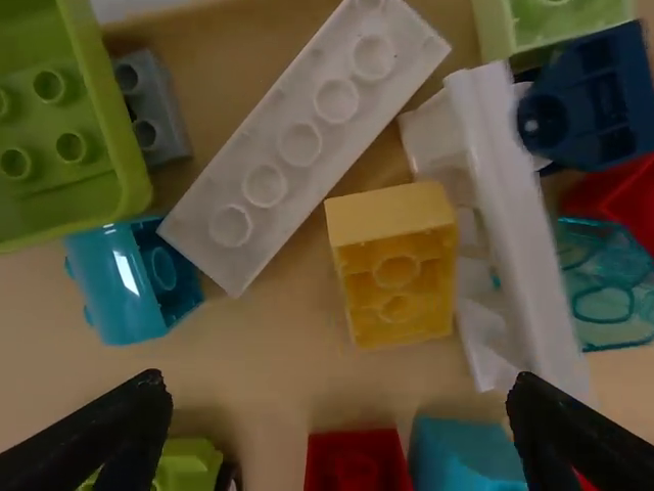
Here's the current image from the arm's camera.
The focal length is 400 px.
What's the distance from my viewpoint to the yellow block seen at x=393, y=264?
108 millimetres.
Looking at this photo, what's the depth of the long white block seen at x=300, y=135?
117 millimetres.
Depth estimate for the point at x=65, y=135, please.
107 millimetres.
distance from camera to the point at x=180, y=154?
121 millimetres.
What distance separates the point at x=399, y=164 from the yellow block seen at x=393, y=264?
38 millimetres.
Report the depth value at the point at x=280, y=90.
115 millimetres.
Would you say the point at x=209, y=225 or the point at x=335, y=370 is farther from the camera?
The point at x=335, y=370.
